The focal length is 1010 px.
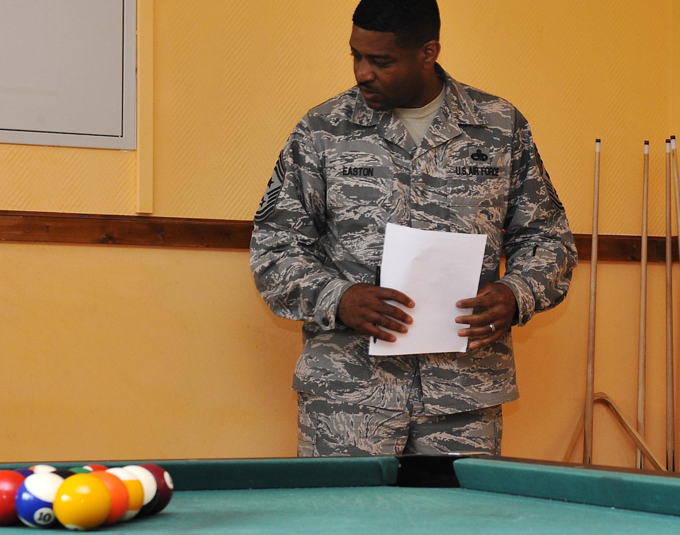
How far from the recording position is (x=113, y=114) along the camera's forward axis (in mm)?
2949

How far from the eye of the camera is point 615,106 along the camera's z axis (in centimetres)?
345

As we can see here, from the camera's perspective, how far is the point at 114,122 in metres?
2.95

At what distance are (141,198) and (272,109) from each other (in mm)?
497

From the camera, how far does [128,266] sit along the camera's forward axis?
9.70 feet

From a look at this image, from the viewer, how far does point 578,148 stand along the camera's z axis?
341 cm

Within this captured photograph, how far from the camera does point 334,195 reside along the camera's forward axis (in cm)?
252

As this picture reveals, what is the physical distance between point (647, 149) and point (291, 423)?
149 centimetres

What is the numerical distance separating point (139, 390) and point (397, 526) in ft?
6.18

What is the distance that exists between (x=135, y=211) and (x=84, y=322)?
0.36 meters

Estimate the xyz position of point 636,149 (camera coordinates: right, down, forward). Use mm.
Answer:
(1004, -398, 3467)

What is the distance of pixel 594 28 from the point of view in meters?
3.46

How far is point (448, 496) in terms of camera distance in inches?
59.1

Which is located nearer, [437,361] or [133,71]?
[437,361]

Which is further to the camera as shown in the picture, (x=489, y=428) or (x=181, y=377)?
(x=181, y=377)

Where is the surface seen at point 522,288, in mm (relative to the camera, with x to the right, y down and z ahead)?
(445, 52, 2468)

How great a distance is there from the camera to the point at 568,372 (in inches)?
132

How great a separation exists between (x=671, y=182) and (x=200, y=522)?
8.61ft

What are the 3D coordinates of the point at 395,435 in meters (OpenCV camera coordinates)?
(0.13, 0.41, 2.45)

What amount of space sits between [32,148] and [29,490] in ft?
6.21
